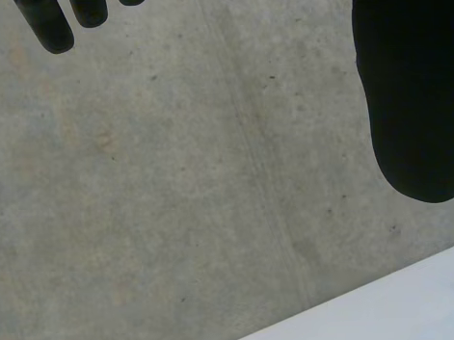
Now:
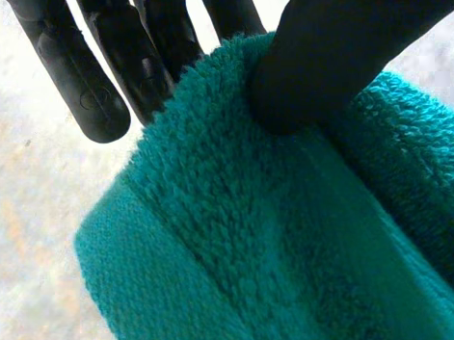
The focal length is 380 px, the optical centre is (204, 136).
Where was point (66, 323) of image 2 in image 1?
[66, 155]
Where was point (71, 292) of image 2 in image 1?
[74, 126]
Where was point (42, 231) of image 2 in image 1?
[46, 62]
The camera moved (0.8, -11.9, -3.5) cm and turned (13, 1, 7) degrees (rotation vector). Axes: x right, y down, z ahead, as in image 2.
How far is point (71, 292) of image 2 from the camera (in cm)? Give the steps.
In image 1: (74, 126)
Lens distortion: small
Corrected for the turn = (74, 126) rotated by (-13, -1, -7) degrees = (68, 230)
Disparity in y = 230 - 292 = -62 px
Pixels from centre = 230 - 136 = 94 px
Depth = (focal length * move down - pixels from centre * move ahead) / disparity = (380 * (-11.9) - 94 * (-3.5)) / (-62) = (-4522 - (-329)) / (-62) = -4193 / (-62) = 67.6 cm
